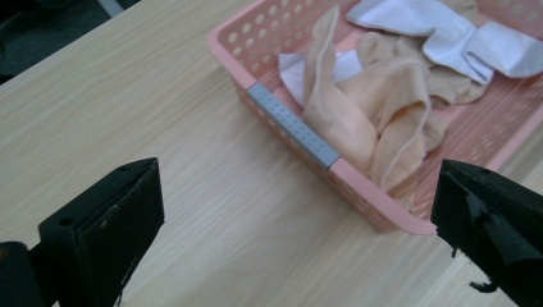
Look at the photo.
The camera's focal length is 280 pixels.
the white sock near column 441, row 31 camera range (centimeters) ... 26
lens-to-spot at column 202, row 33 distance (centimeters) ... 34
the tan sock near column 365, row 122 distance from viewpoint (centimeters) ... 23
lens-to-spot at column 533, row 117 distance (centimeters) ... 17
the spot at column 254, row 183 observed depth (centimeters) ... 25
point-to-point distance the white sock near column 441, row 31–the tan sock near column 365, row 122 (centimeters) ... 12
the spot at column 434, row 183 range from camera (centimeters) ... 23
